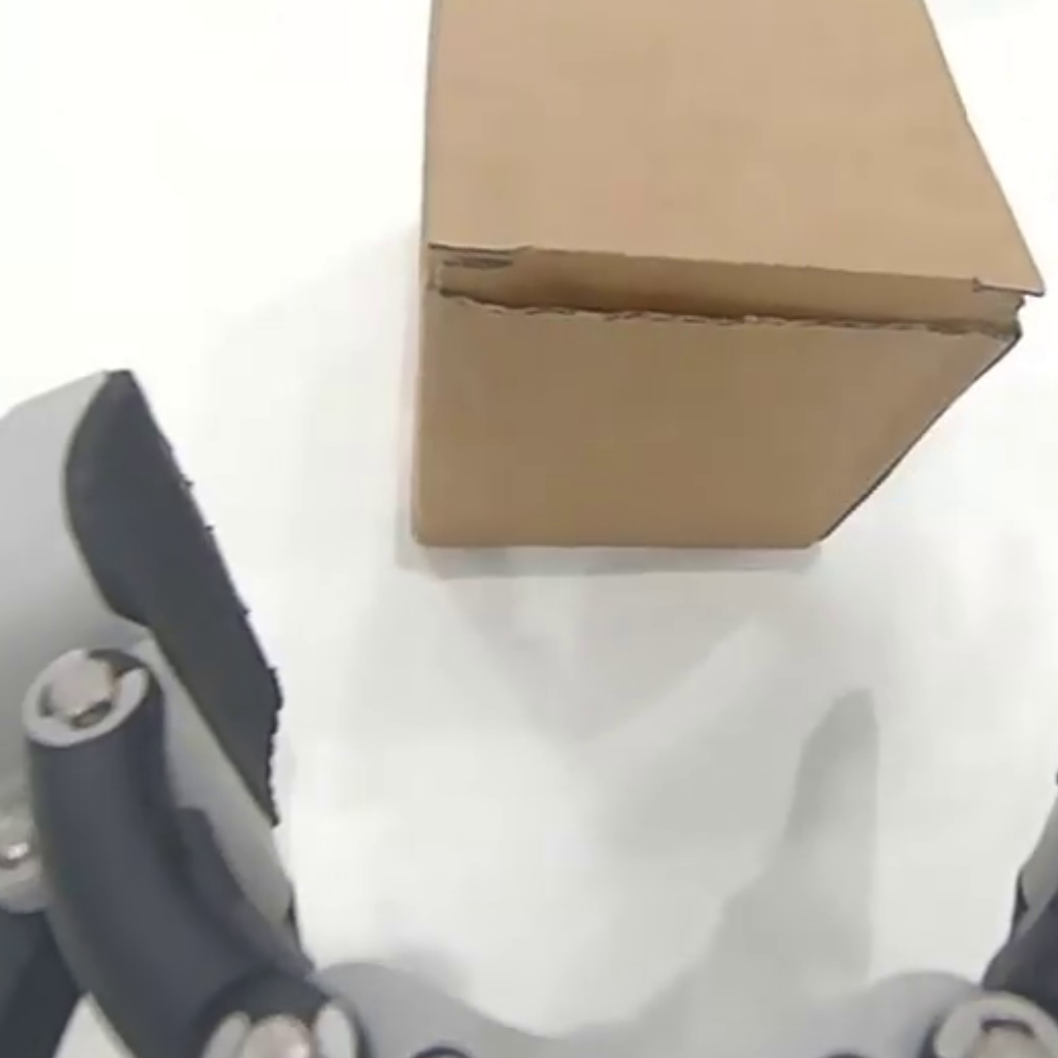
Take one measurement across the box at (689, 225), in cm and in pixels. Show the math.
Physical size ≈ 8.1 cm
Opposite edges: (424, 217), (1020, 237)
Size in pixels = √((1020 − 424)² + (237 − 217)²) = 596 px
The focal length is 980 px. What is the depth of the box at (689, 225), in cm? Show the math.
Depth = focal length × physical size ÷ size in pixels = 980 × 8.1 ÷ 596 = 13.3 cm
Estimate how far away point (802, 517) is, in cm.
18.8
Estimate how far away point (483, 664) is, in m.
0.179
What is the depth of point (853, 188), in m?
0.134
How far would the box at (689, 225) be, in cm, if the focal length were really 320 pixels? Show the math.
Depth = focal length × physical size ÷ size in pixels = 320 × 8.1 ÷ 596 = 4.3 cm
